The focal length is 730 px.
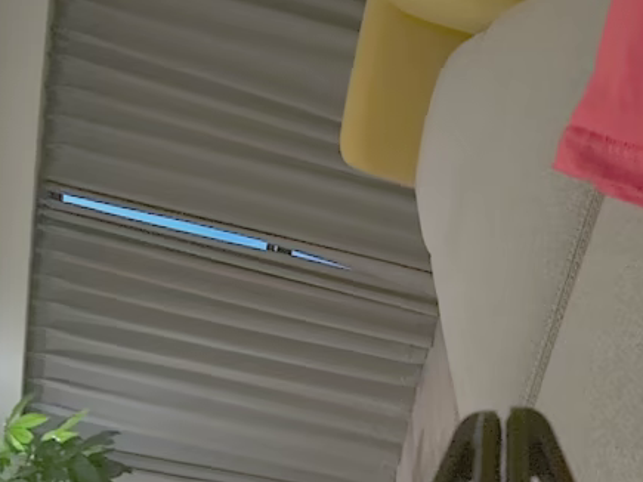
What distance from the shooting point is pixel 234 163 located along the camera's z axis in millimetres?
3786

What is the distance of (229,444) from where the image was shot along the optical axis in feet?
13.627

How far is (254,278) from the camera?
3910 millimetres

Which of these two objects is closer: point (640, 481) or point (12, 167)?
point (640, 481)

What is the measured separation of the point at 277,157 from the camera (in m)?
3.754

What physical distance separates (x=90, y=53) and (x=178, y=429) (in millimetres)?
1896

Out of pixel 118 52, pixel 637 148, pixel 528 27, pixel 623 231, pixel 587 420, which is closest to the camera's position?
pixel 637 148

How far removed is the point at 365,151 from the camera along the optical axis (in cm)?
283.4

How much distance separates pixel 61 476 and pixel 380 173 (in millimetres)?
1942

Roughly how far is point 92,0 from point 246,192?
39.84 inches

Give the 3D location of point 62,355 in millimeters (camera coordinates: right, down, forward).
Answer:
(-1311, 612, 4120)

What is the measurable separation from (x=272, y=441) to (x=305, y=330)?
0.694 metres

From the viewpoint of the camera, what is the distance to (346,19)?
11.686ft

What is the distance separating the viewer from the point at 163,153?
12.508 ft

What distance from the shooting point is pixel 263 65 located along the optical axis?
365.9 centimetres

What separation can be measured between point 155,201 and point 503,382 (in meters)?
3.380

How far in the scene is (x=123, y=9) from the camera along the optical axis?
145.20 inches

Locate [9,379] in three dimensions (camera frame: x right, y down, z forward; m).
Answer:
(-1.559, 0.724, 4.083)

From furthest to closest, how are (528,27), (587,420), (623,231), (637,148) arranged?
(528,27), (623,231), (587,420), (637,148)

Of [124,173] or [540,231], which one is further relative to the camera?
[124,173]

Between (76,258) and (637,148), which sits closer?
(637,148)

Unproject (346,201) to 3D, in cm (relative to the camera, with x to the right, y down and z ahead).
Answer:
(13.2, -18.8, 376.9)

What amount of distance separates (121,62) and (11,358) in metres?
1.572
